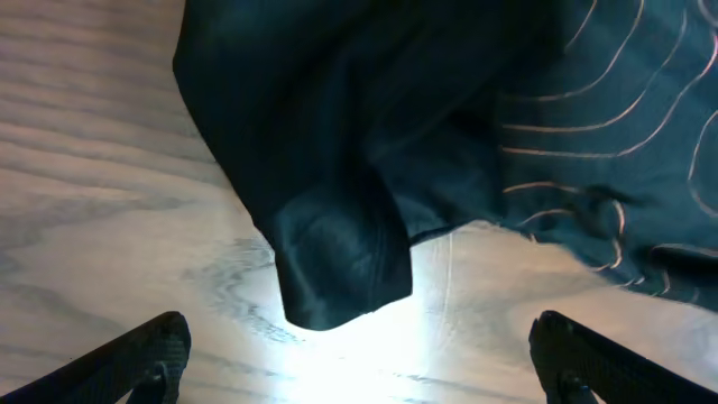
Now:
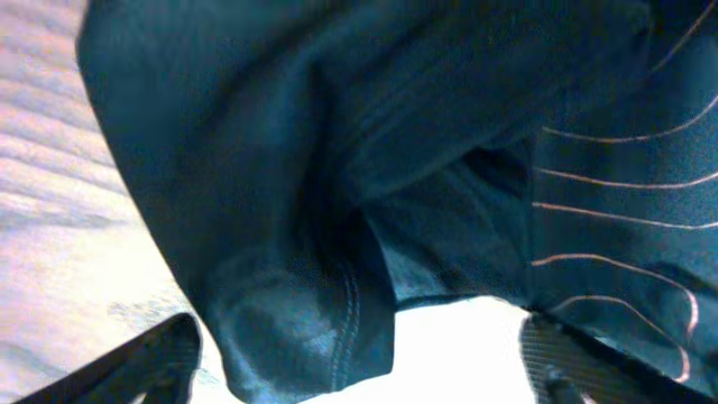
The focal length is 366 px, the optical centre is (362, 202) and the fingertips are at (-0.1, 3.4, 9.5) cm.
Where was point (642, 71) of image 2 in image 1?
[554, 53]
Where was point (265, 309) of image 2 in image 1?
[320, 238]
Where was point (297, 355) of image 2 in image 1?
[344, 278]
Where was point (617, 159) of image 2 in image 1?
[554, 111]
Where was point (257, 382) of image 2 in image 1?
[314, 303]
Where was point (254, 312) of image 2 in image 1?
[311, 241]
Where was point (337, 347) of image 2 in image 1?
[371, 269]
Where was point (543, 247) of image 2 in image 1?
[510, 179]
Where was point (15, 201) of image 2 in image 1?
[106, 194]
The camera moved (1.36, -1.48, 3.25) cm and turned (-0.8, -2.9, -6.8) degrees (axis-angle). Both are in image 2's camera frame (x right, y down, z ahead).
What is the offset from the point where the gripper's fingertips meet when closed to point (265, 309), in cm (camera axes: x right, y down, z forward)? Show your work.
In image 1: (320, 238)
Lens distortion: small
Corrected for the turn = (320, 238) rotated by (0.8, 2.9, 6.8) degrees = (335, 229)
Shift in y = 229 - 309 = -80 px
Pixels from centre = 229 - 202 = 27 px
Depth = (focal length * move down - pixels from centre * move ahead) / shift = (366 * (-1.48) - 27 * 3.25) / (-80) = (-541.68 - 87.75) / (-80) = -629.43 / (-80) = 7.9 cm
Right of the camera = (x - centre x) * depth / focal length = (265 - 362) * 7.9 / 366 = -2.1 cm
Down from the camera = (y - centre y) * depth / focal length = (309 - 202) * 7.9 / 366 = 2.3 cm
Offset = (right, down, depth) - fingertips = (-2.1, 2.3, 7.9) - (-0.1, 3.4, 9.5) = (-2.0, -1.1, -1.6) cm
Is that point where the fingertips would close? maybe
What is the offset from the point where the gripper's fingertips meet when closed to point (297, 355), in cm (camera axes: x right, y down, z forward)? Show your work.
In image 1: (344, 278)
Lens distortion: small
Corrected for the turn = (344, 278) rotated by (0.8, 2.9, 6.8) degrees = (354, 271)
Shift in y = 271 - 355 = -84 px
Pixels from centre = 271 - 202 = 69 px
Depth = (focal length * move down - pixels from centre * move ahead) / shift = (366 * (-1.48) - 69 * 3.25) / (-84) = (-541.68 - 224.25) / (-84) = -765.93 / (-84) = 9.1 cm
Right of the camera = (x - centre x) * depth / focal length = (297 - 362) * 9.1 / 366 = -1.6 cm
Down from the camera = (y - centre y) * depth / focal length = (355 - 202) * 9.1 / 366 = 3.8 cm
Offset = (right, down, depth) - fingertips = (-1.6, 3.8, 9.1) - (-0.1, 3.4, 9.5) = (-1.5, 0.4, -0.4) cm
Is that point where the fingertips would close? yes
